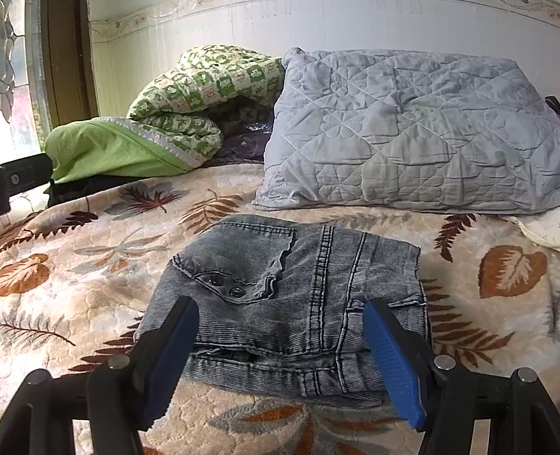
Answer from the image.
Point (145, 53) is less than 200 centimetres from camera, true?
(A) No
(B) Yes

B

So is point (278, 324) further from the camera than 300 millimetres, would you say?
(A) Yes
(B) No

B

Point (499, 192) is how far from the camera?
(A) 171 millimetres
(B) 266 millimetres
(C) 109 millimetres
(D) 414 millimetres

D

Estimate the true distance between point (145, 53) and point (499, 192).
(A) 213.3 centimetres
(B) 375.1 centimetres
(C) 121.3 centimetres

C

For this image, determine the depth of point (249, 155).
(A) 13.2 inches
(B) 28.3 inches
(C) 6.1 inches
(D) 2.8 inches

B

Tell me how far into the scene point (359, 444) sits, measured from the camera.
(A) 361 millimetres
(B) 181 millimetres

B

